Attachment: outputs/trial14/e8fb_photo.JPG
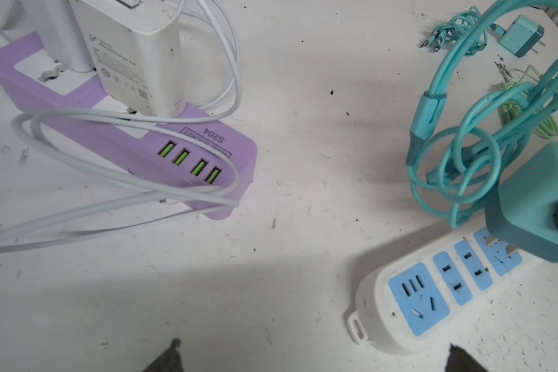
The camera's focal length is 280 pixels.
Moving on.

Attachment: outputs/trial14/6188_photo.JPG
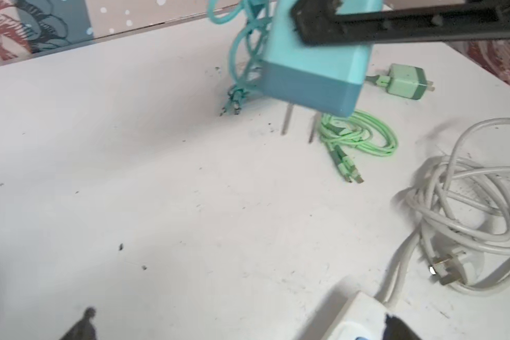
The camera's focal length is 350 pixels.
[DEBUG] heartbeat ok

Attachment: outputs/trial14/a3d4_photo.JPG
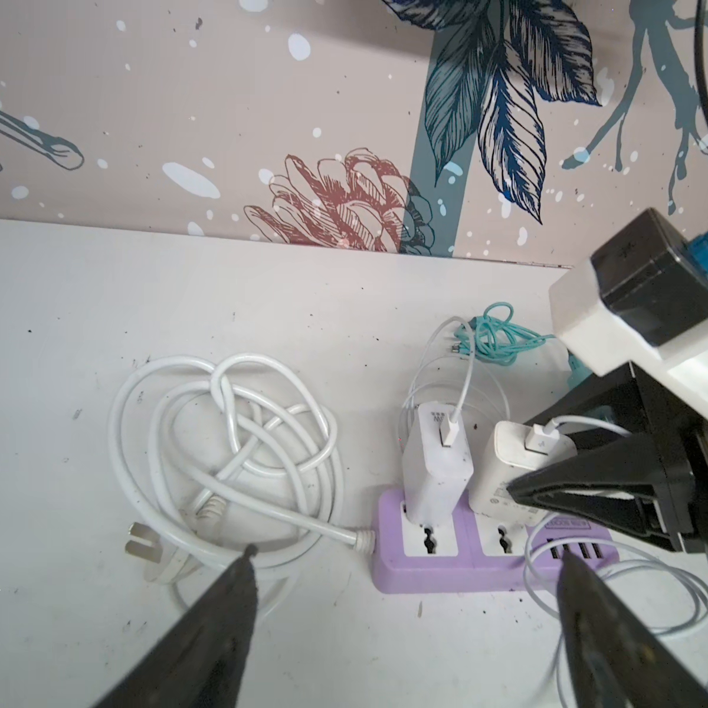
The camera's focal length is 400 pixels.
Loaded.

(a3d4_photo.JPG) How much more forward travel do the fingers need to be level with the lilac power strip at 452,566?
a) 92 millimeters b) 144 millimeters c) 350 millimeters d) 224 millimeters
a)
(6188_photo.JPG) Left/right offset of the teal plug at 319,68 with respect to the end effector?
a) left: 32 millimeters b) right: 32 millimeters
b)
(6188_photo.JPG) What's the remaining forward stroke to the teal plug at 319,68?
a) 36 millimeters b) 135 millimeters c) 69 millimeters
c)
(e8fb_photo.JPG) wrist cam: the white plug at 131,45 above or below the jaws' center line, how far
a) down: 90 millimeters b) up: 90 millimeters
b)
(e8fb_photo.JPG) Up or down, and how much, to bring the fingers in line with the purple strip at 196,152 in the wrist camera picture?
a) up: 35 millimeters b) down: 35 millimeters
a)
